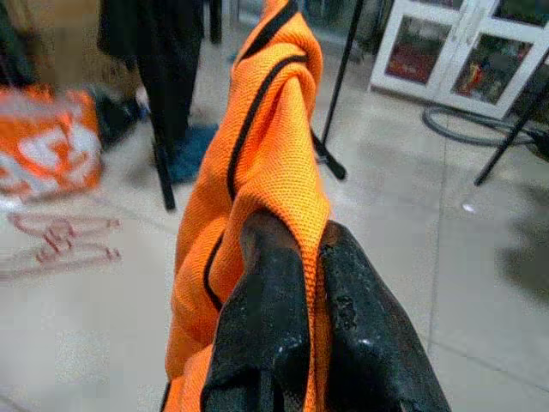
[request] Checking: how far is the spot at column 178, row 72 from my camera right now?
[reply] Maybe 100.4 cm.
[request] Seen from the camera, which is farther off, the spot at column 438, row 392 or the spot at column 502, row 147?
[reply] The spot at column 502, row 147 is further away.
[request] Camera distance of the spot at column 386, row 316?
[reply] It's 6.1 cm away.
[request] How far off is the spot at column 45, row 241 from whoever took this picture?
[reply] 103.0 cm or so.
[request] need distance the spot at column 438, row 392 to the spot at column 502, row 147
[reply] About 143.7 cm, straight-line.
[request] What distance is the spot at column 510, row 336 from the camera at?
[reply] 92.4 cm from the camera.
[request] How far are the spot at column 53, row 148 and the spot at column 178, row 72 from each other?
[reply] Looks like 43.5 cm.
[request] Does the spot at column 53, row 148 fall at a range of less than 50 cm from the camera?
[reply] No.
